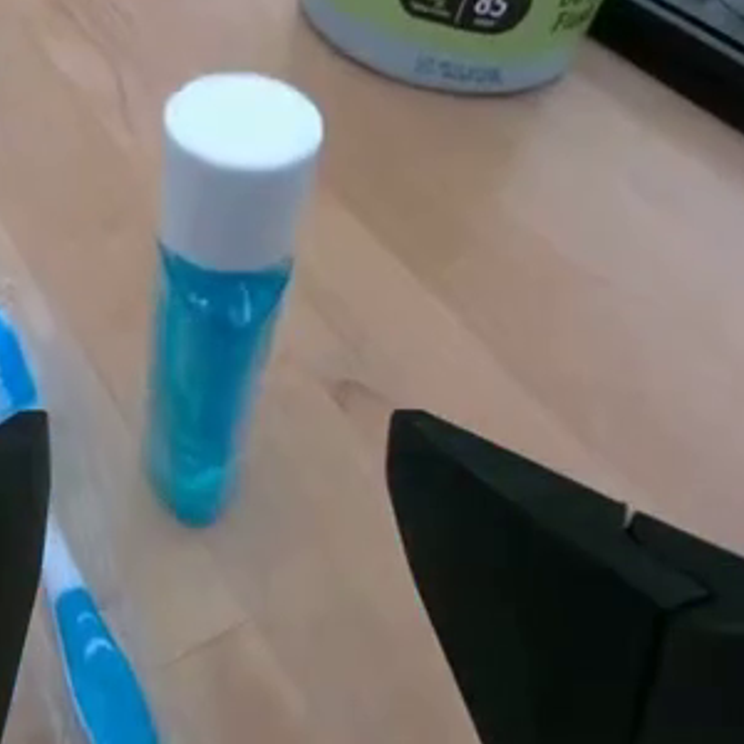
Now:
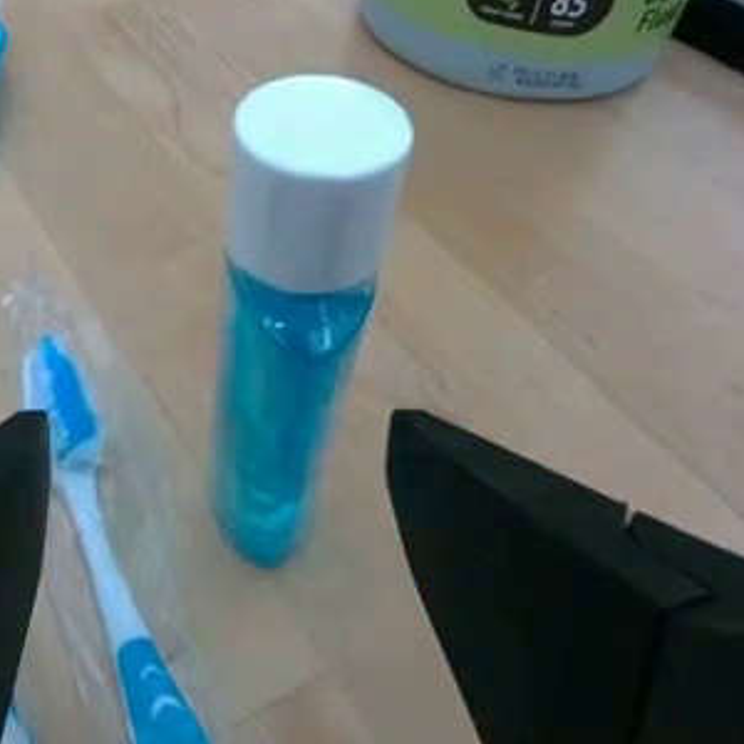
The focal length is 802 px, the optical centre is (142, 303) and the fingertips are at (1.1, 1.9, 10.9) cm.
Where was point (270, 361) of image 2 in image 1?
[196, 335]
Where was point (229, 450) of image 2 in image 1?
[161, 416]
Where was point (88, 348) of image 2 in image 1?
[30, 320]
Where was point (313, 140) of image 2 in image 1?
[235, 134]
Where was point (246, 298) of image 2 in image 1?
[175, 277]
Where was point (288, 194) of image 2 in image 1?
[212, 183]
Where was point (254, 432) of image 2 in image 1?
[183, 400]
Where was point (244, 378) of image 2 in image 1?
[173, 350]
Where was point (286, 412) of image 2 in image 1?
[208, 382]
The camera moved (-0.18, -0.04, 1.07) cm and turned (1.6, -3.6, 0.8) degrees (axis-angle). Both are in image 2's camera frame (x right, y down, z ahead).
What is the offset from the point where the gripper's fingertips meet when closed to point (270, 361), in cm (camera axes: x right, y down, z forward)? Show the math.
Match in image 1: (196, 335)
Lens distortion: small
Corrected for the turn = (196, 335) rotated by (-1.6, 3.6, -0.8) degrees = (248, 357)
Parallax in x = 248 − 270 = -22 px
Pixels from centre = 248 − 142 = 106 px
Depth = (focal length × move right − pixels from centre × move ahead) / parallax = (802 × (-0.18) − 106 × 1.07) / (-22) = (-144.36 − 113.42) / (-22) = -257.78 / (-22) = 11.7 cm
Right of the camera = (x − centre x) × depth / focal length = (270 − 142) × 11.7 / 802 = 1.9 cm
Down from the camera = (y − centre y) × depth / focal length = (361 − 303) × 11.7 / 802 = 0.8 cm
Offset = (right, down, depth) − fingertips = (1.9, 0.8, 11.7) − (1.1, 1.9, 10.9) = (0.8, -1.1, 0.8) cm
Is that point where the fingertips would close? maybe
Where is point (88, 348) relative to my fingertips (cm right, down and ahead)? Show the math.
Match in image 1: (30, 320)
Lens distortion: small
Corrected for the turn = (30, 320) rotated by (-1.6, 3.6, -0.8) degrees = (81, 343)
Parallax in x = 81 − 88 = -7 px, too small to triangulate
Depth ≈ 18.8 cm
Right of the camera = (x − centre x) × depth / focal length = (88 − 142) × 18.8 / 802 = -1.3 cm
Down from the camera = (y − centre y) × depth / focal length = (348 − 303) × 18.8 / 802 = 1.1 cm
Offset = (right, down, depth) − fingertips = (-1.3, 1.1, 18.8) − (1.1, 1.9, 10.9) = (-2.4, -0.8, 7.9) cm
Is that point where the fingertips would close? no
